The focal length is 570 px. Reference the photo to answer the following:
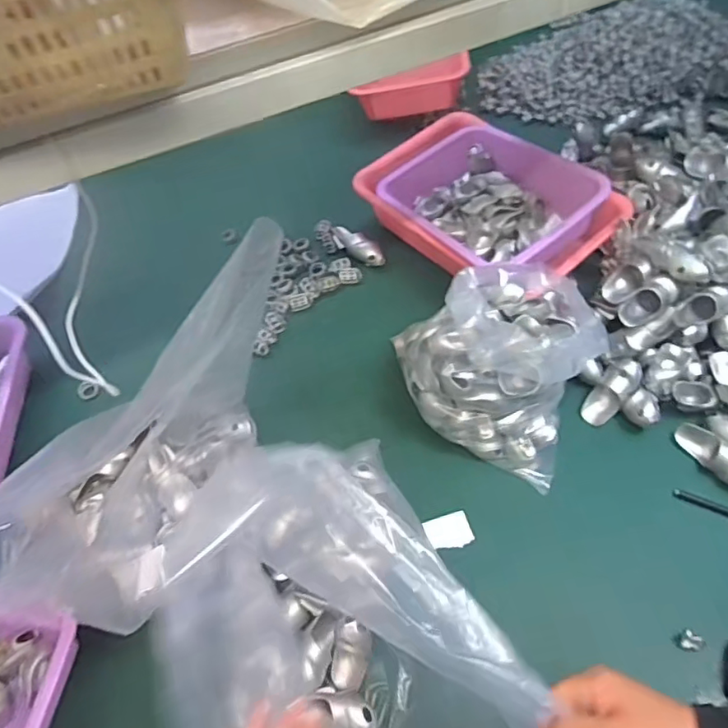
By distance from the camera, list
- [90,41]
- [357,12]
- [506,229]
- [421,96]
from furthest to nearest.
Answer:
1. [421,96]
2. [506,229]
3. [357,12]
4. [90,41]

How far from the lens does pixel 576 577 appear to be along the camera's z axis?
2.363 feet

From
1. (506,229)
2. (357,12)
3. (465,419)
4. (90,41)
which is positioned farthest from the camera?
(506,229)

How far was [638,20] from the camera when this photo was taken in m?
1.039

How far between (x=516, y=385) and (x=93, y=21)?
0.500 m

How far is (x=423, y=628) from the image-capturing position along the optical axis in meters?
0.377

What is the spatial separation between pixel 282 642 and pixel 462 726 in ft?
0.610

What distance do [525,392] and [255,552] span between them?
1.082 feet

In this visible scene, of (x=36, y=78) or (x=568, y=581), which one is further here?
(x=568, y=581)

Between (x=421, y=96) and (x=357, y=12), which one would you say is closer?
(x=357, y=12)

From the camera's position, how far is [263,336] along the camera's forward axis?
81.5 cm

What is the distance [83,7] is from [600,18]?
1113 mm

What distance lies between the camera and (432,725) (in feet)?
1.752

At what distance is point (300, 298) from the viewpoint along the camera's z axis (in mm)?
847

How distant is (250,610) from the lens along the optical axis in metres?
0.587

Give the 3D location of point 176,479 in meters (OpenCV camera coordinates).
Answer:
(-0.206, 0.126, 0.639)

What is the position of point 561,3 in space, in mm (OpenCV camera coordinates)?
(154, -280, 431)

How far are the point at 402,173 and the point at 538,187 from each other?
8.31 inches

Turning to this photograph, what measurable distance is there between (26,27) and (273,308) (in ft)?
1.850

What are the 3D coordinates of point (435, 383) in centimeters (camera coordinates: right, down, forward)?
(7.9, 2.1, 62.0)

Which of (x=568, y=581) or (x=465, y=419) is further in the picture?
(x=568, y=581)

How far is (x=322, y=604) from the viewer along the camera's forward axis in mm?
593

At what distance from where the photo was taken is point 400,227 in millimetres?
822
